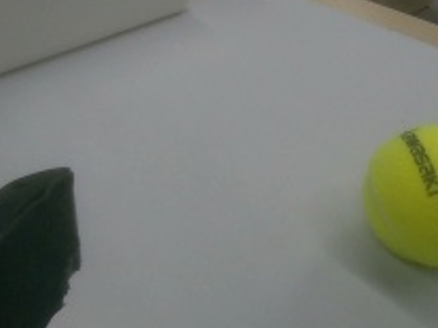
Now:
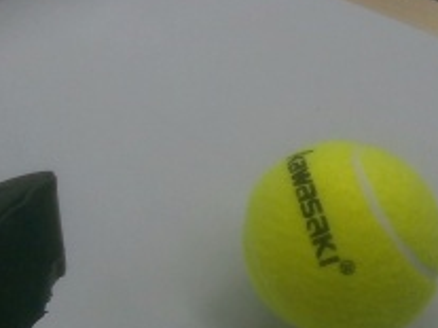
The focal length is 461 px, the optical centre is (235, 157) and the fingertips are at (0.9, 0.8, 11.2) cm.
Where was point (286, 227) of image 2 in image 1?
[404, 172]
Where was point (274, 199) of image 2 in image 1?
[394, 156]
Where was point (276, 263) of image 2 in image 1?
[395, 197]
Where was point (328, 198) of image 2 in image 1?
[434, 153]
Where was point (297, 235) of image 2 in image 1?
[412, 177]
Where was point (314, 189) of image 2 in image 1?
[423, 148]
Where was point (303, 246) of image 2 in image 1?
[416, 183]
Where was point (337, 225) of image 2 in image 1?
out of view
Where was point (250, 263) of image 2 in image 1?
[372, 203]
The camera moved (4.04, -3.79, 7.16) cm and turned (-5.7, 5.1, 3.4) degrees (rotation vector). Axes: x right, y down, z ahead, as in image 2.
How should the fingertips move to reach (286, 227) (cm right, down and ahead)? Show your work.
Same point in image 1: (404, 172)
Lens distortion: small
Without the rotation = (404, 172) rotated by (5.7, -5.1, -3.4) degrees = (358, 118)
Parallax in y = 118 − 227 = -109 px
Pixels from centre = 118 − 157 = -39 px
Depth = (focal length × move down − pixels from centre × move ahead) ÷ parallax = (461 × (-3.79) − (-39) × 7.16) ÷ (-109) = (-1747.19 − (-279.24)) ÷ (-109) = -1467.95 ÷ (-109) = 13.5 cm
Right of the camera = (x − centre x) × depth ÷ focal length = (286 − 235) × 13.5 ÷ 461 = 1.5 cm
Down from the camera = (y − centre y) × depth ÷ focal length = (227 − 157) × 13.5 ÷ 461 = 2.0 cm
From the fingertips = (right, down, depth) − fingertips = (1.5, 2.0, 13.5) − (0.9, 0.8, 11.2) = (0.6, 1.2, 2.3) cm
If I closed now, would that point be between the fingertips? no
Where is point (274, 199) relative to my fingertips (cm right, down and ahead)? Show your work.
Same point in image 1: (394, 156)
Lens distortion: small
Without the rotation = (394, 156) rotated by (5.7, -5.1, -3.4) degrees = (348, 103)
Parallax in y = 103 − 199 = -96 px
Pixels from centre = 103 − 157 = -54 px
Depth = (focal length × move down − pixels from centre × move ahead) ÷ parallax = (461 × (-3.79) − (-54) × 7.16) ÷ (-96) = (-1747.19 − (-386.64)) ÷ (-96) = -1360.55 ÷ (-96) = 14.2 cm
Right of the camera = (x − centre x) × depth ÷ focal length = (274 − 235) × 14.2 ÷ 461 = 1.2 cm
Down from the camera = (y − centre y) × depth ÷ focal length = (199 − 157) × 14.2 ÷ 461 = 1.3 cm
From the fingertips = (right, down, depth) − fingertips = (1.2, 1.3, 14.2) − (0.9, 0.8, 11.2) = (0.3, 0.5, 3.0) cm
If I closed now, would that point be between the fingertips? no
